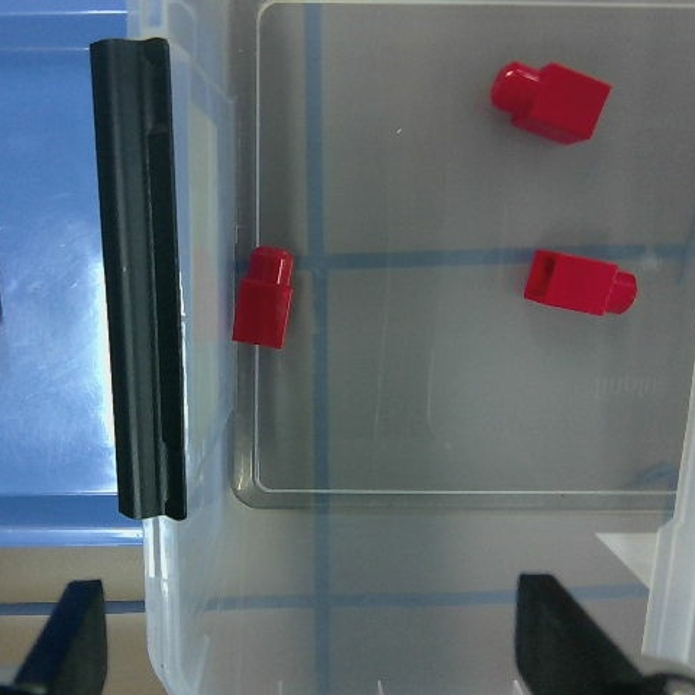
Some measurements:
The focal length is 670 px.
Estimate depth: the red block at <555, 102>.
Estimated at 37.0cm.
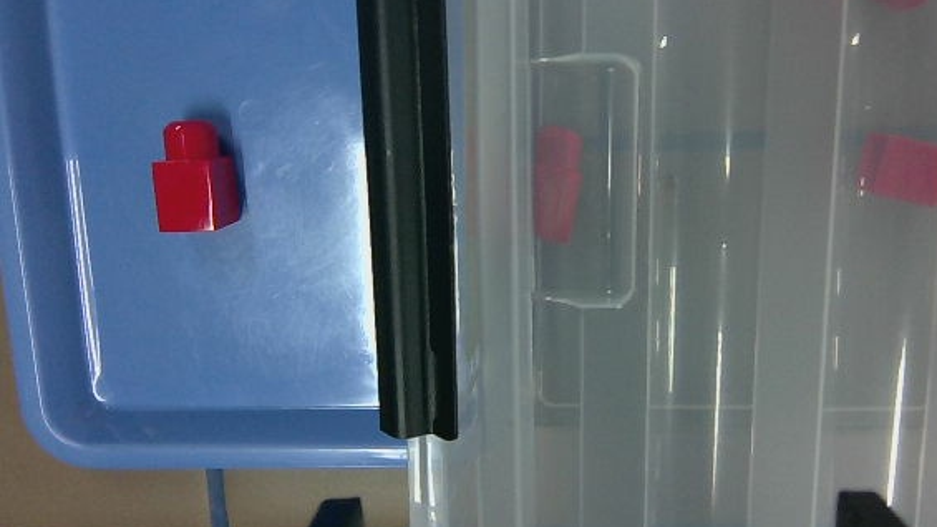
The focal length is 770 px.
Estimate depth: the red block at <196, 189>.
Estimated at 39.6cm.
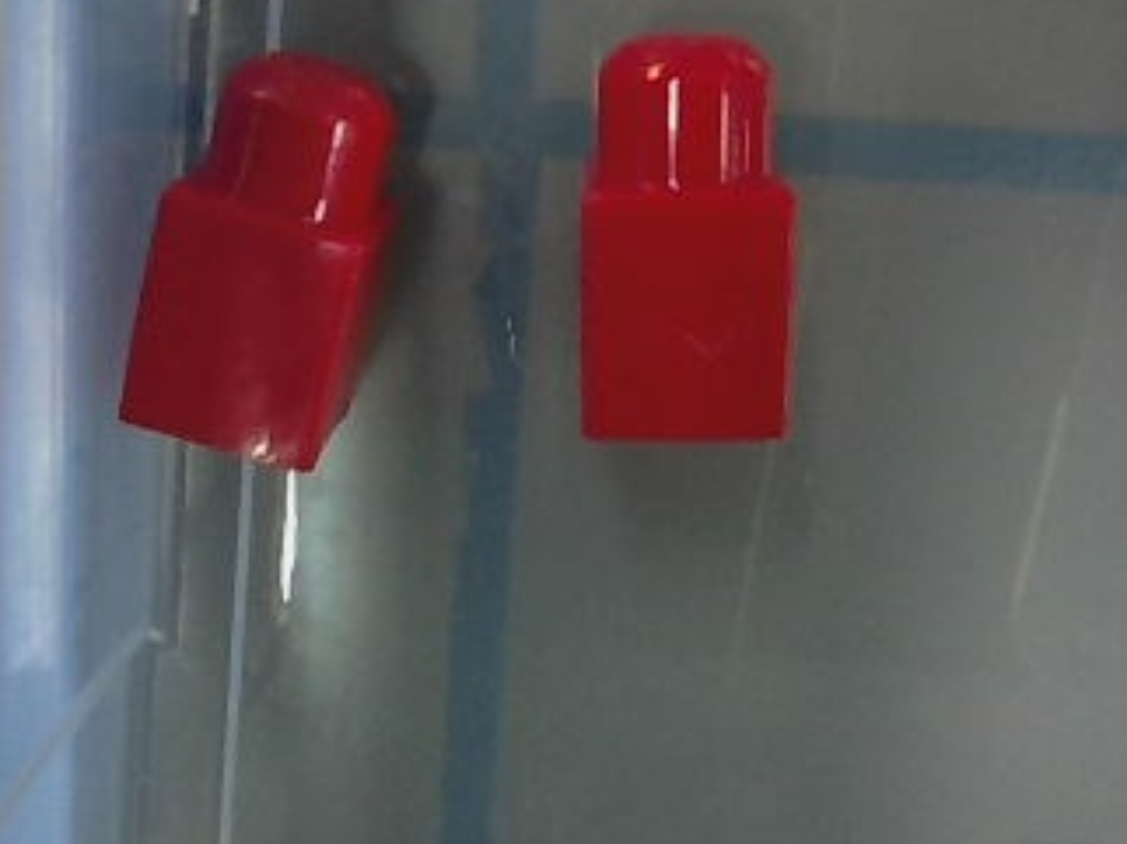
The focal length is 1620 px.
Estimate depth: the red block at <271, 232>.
Estimated at 23.4cm.
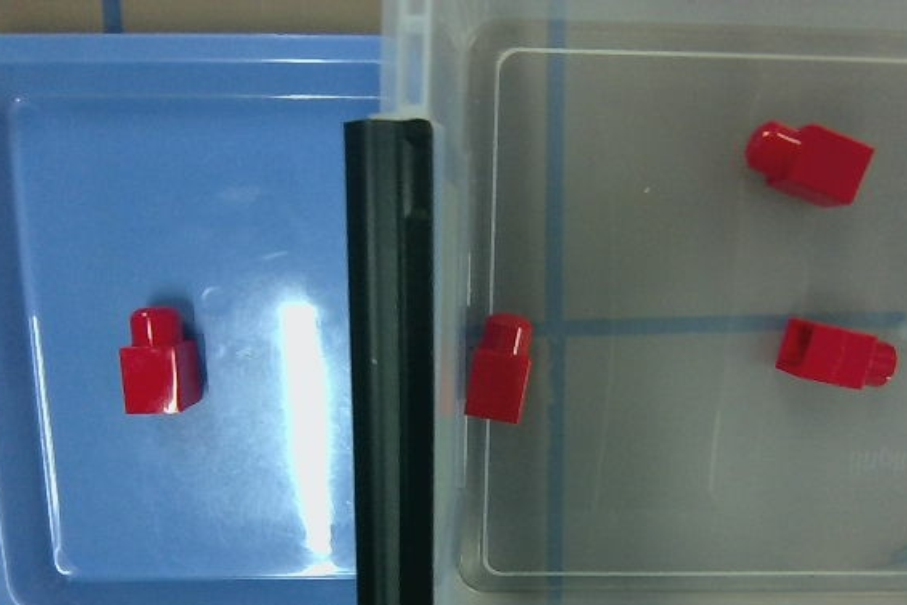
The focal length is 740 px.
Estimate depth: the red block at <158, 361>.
Estimated at 39.9cm.
